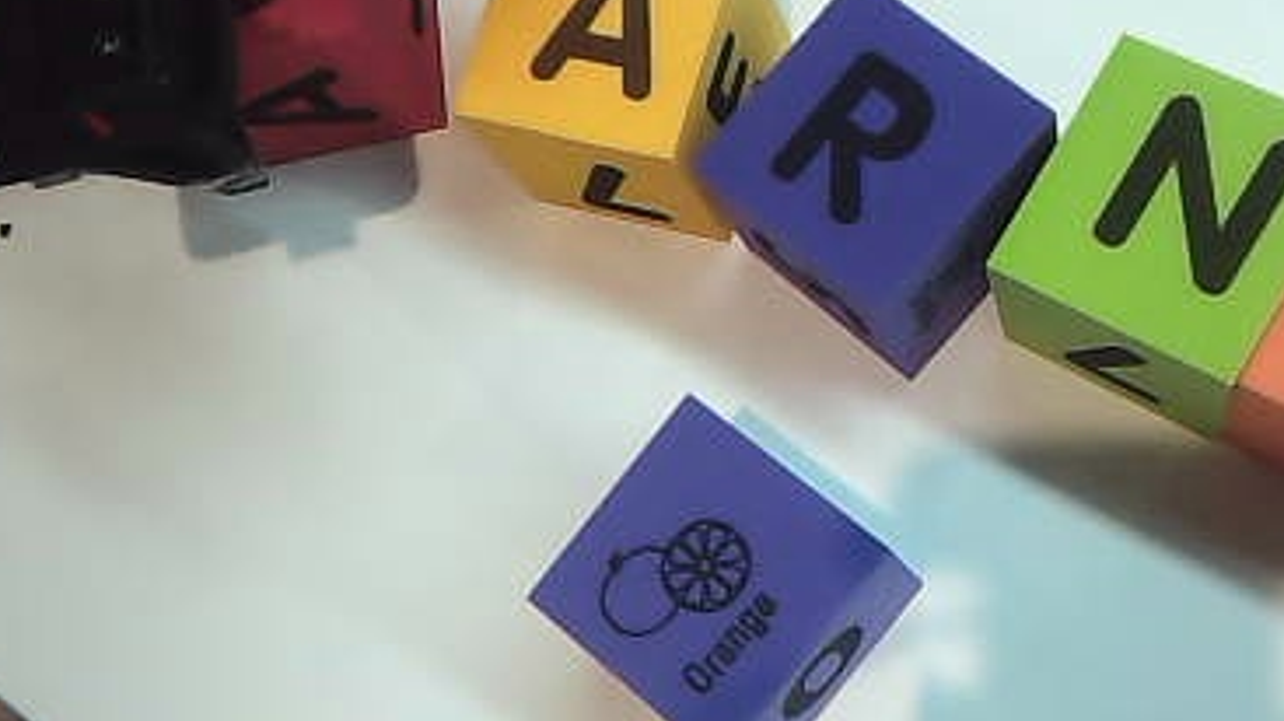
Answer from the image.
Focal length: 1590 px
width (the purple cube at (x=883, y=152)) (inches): 2.2
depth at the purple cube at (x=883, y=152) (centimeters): 31.2
